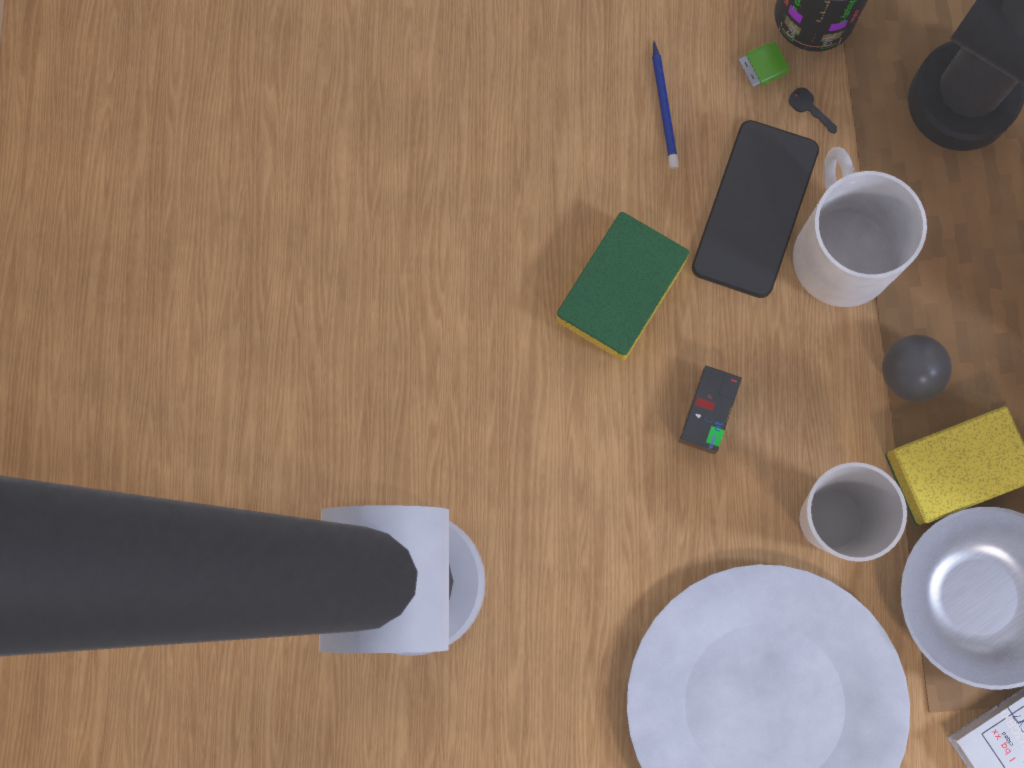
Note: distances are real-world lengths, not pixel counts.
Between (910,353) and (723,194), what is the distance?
21.6 cm

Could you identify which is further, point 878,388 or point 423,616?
point 878,388

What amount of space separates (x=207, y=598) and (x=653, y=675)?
56.5cm

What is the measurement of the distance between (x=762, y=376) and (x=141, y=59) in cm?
63.8

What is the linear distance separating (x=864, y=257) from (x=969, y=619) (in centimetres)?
32.1

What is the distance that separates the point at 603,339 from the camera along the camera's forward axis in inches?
44.42

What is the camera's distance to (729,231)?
3.815ft

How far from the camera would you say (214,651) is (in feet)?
3.713

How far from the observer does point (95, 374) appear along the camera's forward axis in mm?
1176

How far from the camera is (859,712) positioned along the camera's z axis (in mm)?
1093

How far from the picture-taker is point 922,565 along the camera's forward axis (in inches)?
43.24

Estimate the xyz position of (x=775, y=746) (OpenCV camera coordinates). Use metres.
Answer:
(0.219, 0.301, 1.095)

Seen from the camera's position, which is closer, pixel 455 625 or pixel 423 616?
pixel 423 616

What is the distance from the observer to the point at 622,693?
3.646 ft

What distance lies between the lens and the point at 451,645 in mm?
1124

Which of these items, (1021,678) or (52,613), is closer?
(52,613)

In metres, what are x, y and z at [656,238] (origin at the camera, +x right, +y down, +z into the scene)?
(0.125, -0.126, 1.140)
